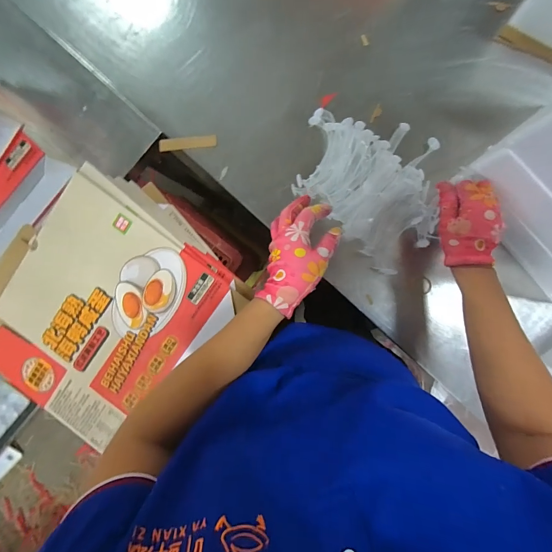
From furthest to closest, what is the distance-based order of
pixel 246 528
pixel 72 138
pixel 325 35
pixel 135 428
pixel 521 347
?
pixel 72 138
pixel 325 35
pixel 521 347
pixel 135 428
pixel 246 528

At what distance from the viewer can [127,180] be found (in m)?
0.557

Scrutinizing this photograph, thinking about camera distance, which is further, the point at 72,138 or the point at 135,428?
the point at 72,138

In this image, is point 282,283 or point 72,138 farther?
point 72,138

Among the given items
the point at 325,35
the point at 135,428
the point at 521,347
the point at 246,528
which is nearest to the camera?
the point at 246,528

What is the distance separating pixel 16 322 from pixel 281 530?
539 mm

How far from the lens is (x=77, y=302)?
50.5cm

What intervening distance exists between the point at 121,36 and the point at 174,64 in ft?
0.396

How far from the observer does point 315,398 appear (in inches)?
12.78

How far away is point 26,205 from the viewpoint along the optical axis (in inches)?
22.59

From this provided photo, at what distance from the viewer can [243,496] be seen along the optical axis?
23.0cm

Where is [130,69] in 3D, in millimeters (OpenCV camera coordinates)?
(-274, -390, 575)

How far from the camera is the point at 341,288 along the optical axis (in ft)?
1.763

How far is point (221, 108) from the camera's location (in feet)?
1.829

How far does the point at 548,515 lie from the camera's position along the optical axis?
0.639 feet

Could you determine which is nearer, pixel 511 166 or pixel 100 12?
pixel 511 166

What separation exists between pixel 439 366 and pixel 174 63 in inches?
28.25

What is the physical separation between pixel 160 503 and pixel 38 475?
70.26 inches

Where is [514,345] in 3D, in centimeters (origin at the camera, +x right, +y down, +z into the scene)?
(27.9, 8.0, 37.1)

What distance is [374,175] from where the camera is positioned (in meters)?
0.494

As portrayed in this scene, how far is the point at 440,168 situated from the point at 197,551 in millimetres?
597

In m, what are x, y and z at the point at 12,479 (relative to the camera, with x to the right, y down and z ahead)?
(-1.189, 0.916, 1.455)

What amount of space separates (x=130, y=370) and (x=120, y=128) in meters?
0.441
